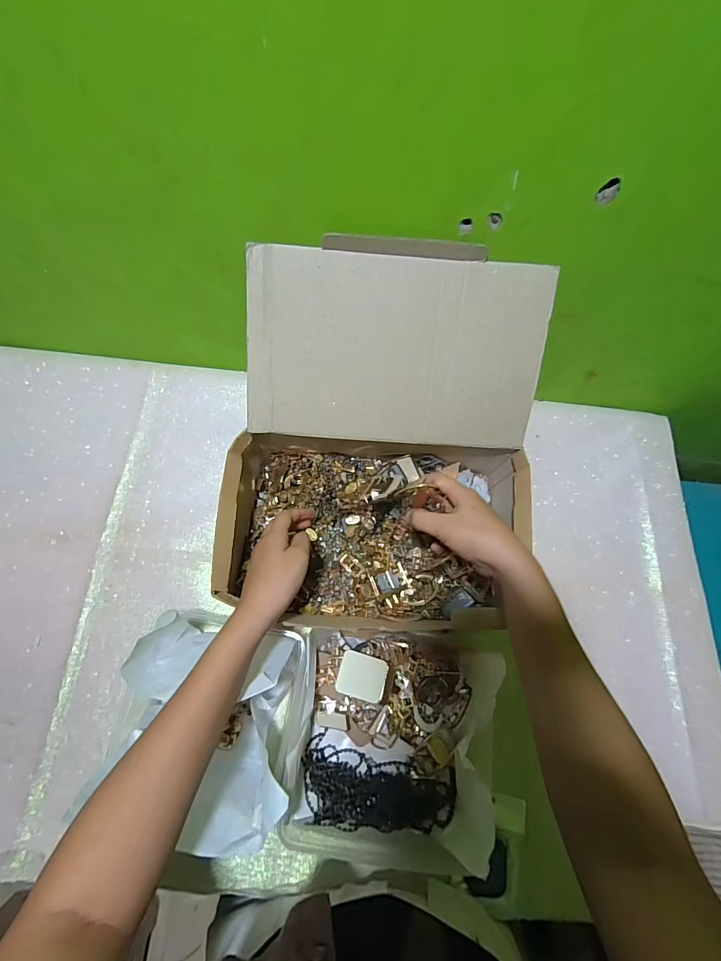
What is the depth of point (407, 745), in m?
0.382
